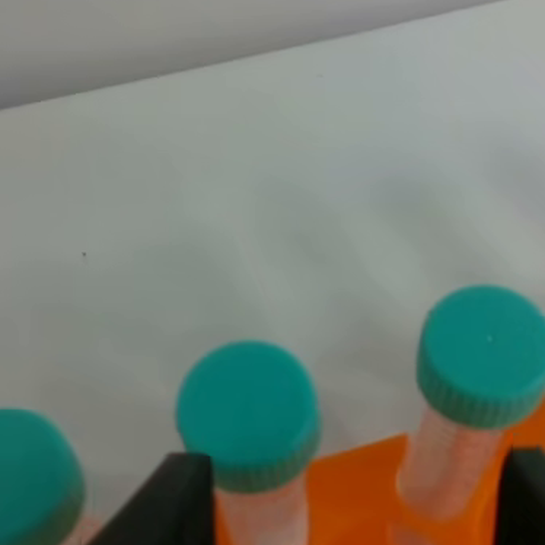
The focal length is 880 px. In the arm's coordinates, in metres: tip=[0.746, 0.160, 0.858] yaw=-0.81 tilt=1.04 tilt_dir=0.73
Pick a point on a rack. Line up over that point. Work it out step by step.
Rack: at (365, 490)
Where the gripper would land: below the picture
Gap right in the picture ≈ 0.005 m
Gap up in the picture ≈ 0.024 m
Picture right, in the arm's axes = (cos(yaw), sin(yaw)) = (cos(-0.81), sin(-0.81)) = (0.689, -0.724)
Picture up, in the arm's axes = (-sin(yaw), cos(yaw)) = (0.724, 0.689)
Move = gap right × picture right + gap up × picture up = 0.005 × (0.689, -0.724) + 0.024 × (0.724, 0.689) = (0.021, 0.013) m
Target = tip + move = (0.746, 0.160) + (0.021, 0.013) = (0.767, 0.173) m
Length of the move = √(0.021² + 0.013²) = 0.025 m
Lined up before moving (within 0.02 m)? 0.025 ≥ 0.02, so no
